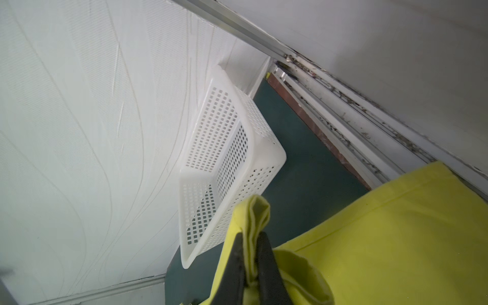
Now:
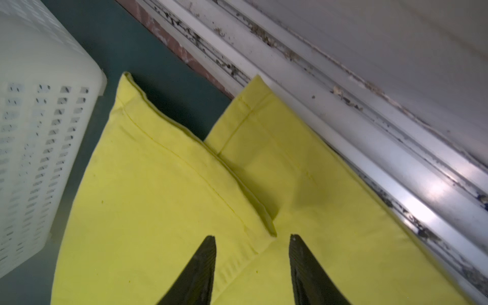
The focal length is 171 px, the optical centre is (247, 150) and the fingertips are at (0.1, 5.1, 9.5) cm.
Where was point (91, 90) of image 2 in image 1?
[275, 165]
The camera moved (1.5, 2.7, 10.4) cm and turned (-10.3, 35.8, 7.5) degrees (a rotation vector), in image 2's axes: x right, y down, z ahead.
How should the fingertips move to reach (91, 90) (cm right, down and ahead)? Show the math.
Match in image 1: (275, 165)
Lens distortion: small
With the camera's turn undone = (275, 165) rotated by (10.3, -35.8, -7.5) degrees = (161, 137)
Disparity in x = 161 - 91 = 70 px
Pixels from centre = 161 - 247 = -86 px
Depth = (focal length · move right - pixels from centre · move ahead) / disparity = (171 · 1.5 - (-86) · 10.4) / 70 = (256.5 - (-894.4)) / 70 = 1150.9 / 70 = 16.4 cm
Right of the camera ≈ -15.0 cm
Down from the camera ≈ -5.4 cm
From the fingertips = (right, down, depth) - fingertips = (-15.0, -5.4, 16.4) - (0.1, 5.1, 9.5) = (-15.1, -10.5, 6.9) cm
Would closing now pinch that exact spot? no
